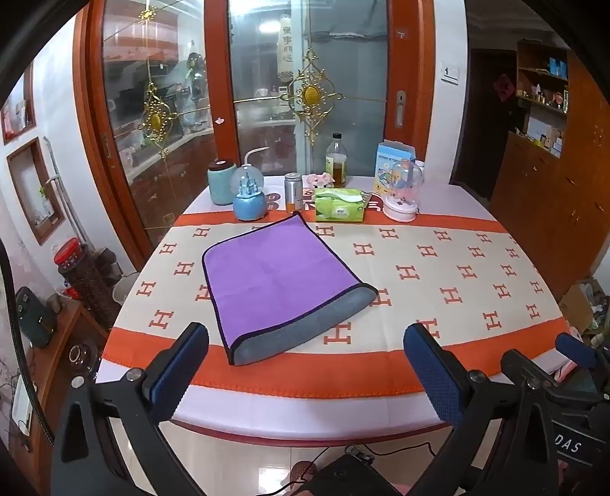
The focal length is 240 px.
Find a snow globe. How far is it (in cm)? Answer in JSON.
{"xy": [249, 198], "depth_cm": 62.2}
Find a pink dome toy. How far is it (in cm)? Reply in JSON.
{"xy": [402, 191], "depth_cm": 63.2}
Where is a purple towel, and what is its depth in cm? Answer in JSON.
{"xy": [274, 279], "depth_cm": 48.4}
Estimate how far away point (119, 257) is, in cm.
123.2
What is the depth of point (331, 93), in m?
0.732
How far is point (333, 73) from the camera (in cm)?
67.6
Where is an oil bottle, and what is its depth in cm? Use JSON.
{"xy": [335, 160], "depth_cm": 75.1}
